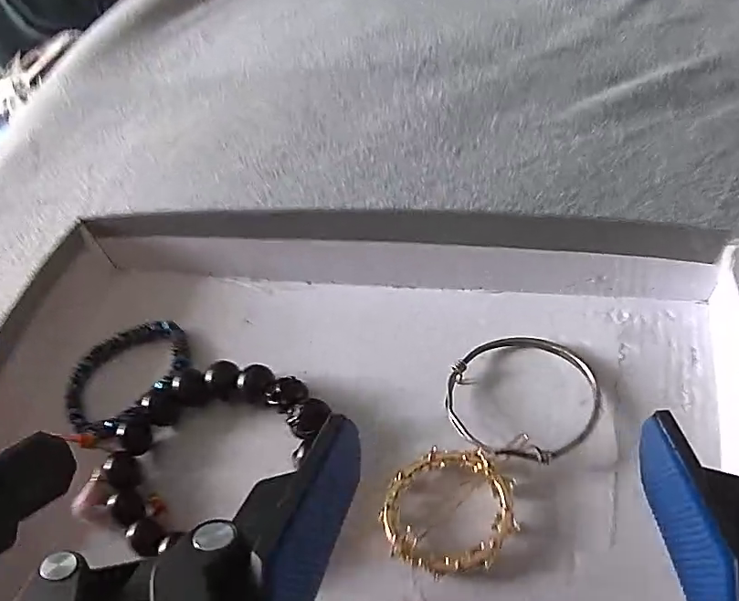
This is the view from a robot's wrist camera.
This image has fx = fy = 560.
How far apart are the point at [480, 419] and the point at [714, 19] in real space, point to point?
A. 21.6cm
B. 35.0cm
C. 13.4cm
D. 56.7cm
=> B.
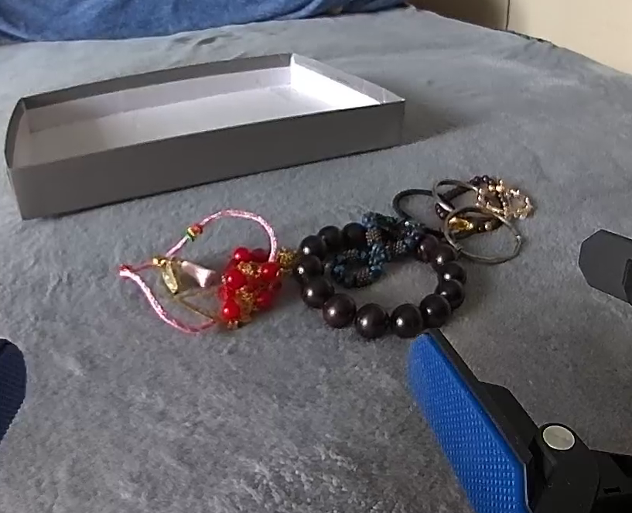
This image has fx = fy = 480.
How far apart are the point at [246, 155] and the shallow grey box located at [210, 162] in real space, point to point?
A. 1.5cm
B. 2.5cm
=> B.
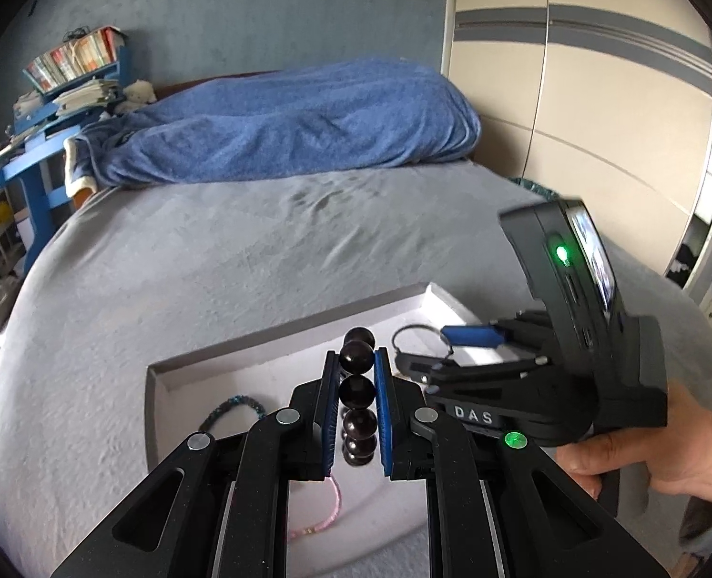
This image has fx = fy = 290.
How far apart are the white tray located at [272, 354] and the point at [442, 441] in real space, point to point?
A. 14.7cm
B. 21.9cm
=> B.
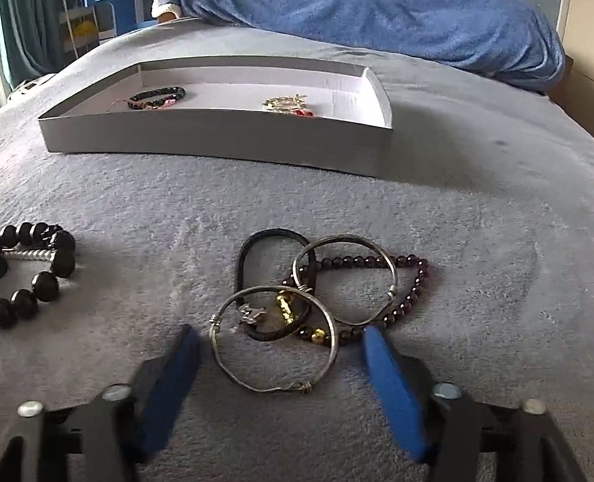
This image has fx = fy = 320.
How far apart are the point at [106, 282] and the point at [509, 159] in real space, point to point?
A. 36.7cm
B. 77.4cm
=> A.
